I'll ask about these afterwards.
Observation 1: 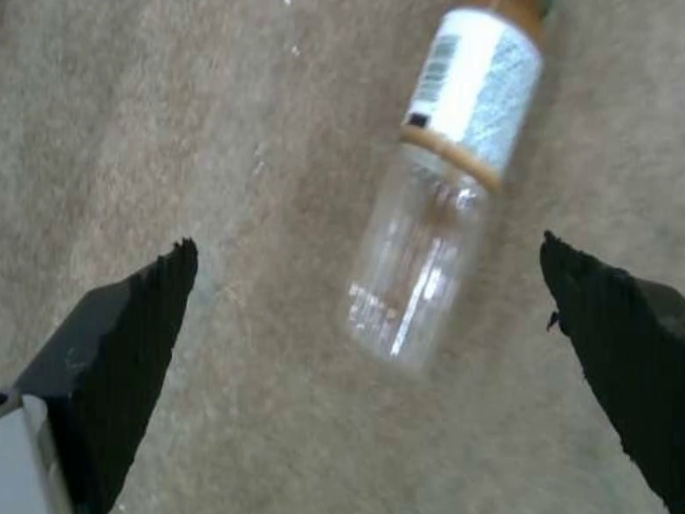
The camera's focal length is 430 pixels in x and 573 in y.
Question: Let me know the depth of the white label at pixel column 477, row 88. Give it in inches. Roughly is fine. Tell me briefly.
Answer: 7 inches, roughly.

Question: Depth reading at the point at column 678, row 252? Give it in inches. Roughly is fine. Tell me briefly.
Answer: Maybe 8 inches.

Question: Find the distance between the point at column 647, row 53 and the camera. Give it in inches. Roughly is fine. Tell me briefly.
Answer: 8 inches from the camera.

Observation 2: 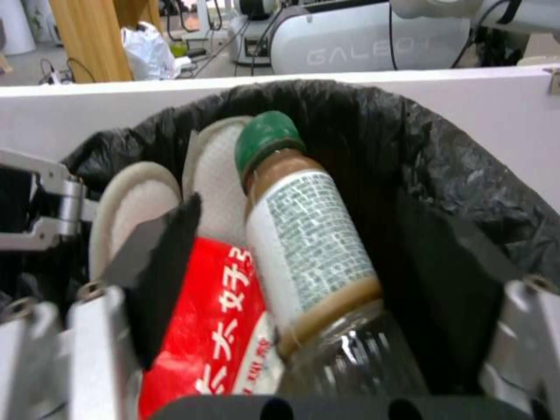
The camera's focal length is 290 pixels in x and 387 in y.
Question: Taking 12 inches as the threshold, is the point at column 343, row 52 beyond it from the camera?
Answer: yes

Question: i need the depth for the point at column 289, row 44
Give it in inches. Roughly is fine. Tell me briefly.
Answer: Roughly 27 inches.

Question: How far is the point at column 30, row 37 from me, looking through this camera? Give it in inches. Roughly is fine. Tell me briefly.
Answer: 104 inches from the camera.

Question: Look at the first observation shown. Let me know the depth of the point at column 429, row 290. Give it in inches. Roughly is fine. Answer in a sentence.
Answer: The point at column 429, row 290 sits about 9 inches away.

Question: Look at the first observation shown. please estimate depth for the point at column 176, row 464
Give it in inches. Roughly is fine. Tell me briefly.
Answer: Approximately 11 inches.

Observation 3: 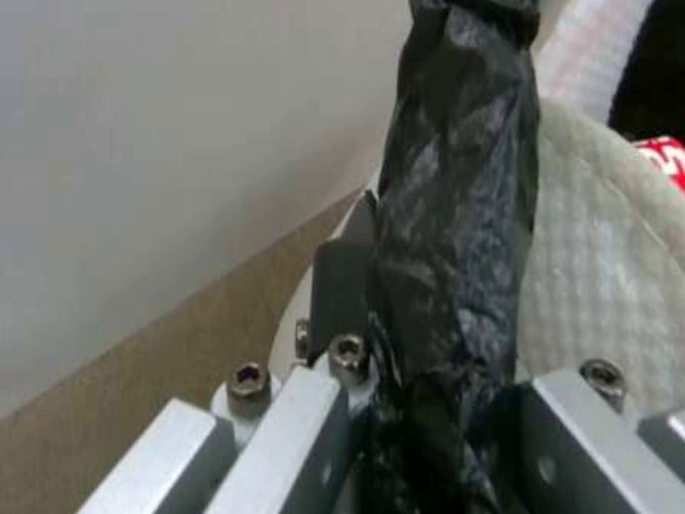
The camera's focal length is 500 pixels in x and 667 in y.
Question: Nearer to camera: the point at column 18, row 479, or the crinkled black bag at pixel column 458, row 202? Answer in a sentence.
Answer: The crinkled black bag at pixel column 458, row 202 is nearer.

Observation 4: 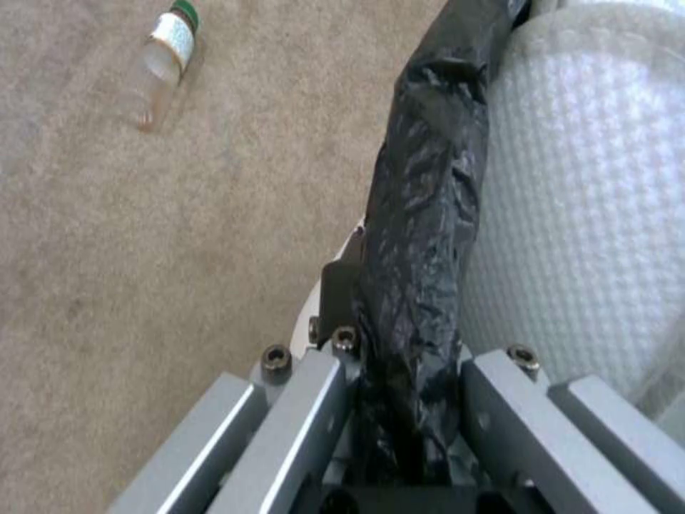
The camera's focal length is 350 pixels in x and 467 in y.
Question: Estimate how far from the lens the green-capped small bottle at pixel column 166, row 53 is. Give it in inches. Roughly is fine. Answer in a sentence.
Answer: It's roughly 18 inches from the lens.

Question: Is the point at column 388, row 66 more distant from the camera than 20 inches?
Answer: yes

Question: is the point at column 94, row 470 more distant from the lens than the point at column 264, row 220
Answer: no

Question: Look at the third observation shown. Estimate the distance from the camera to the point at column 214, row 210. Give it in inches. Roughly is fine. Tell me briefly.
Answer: 16 inches, roughly.

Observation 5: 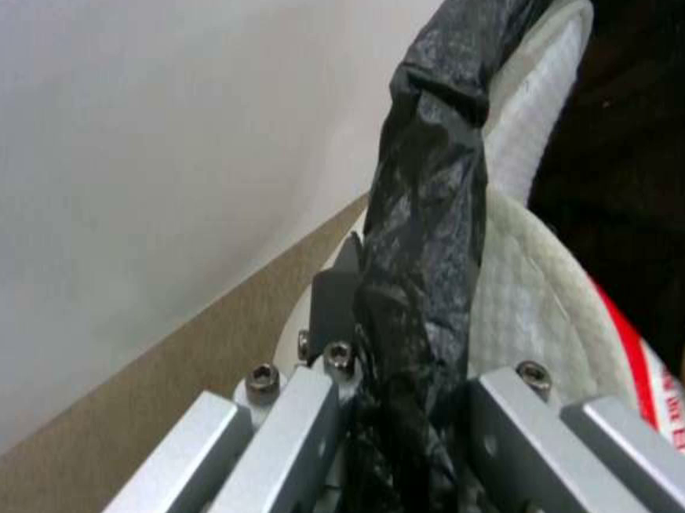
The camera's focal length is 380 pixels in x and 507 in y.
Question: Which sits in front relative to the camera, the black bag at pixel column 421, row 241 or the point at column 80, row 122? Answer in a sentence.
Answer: It looks like the black bag at pixel column 421, row 241 is nearer.

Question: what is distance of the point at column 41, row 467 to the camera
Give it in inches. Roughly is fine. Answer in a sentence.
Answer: The camera is 14 inches from the point at column 41, row 467.

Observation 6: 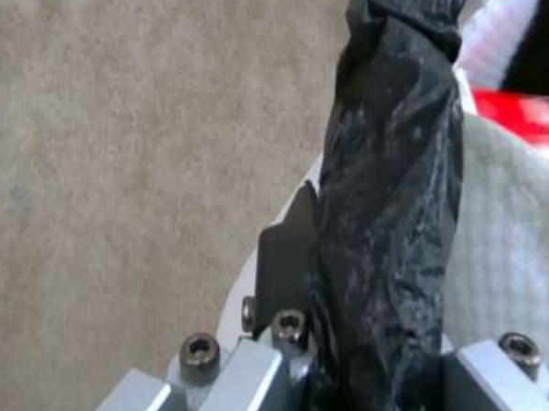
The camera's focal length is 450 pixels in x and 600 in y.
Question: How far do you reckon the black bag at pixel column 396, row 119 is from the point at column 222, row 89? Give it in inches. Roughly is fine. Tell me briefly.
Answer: About 26 inches apart.

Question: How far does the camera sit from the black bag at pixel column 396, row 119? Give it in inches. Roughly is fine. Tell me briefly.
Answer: 4 inches from the camera.

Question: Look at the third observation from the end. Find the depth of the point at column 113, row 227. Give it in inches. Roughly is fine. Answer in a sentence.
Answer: The depth is 16 inches.

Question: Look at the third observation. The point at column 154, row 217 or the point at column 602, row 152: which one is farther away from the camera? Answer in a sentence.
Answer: I think the point at column 154, row 217.

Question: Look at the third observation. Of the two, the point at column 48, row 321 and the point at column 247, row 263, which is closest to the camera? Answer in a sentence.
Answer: That would be the point at column 48, row 321.

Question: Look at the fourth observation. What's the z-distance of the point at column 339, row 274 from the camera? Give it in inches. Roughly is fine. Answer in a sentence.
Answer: It's 5 inches away.

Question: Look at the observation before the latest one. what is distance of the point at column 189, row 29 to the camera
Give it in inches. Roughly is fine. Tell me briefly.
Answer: Close to 12 inches.

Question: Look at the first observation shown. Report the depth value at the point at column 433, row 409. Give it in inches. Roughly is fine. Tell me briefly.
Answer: 9 inches from the camera.

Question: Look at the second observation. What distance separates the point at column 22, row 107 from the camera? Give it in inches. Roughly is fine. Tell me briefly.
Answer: Roughly 11 inches from the viewpoint.

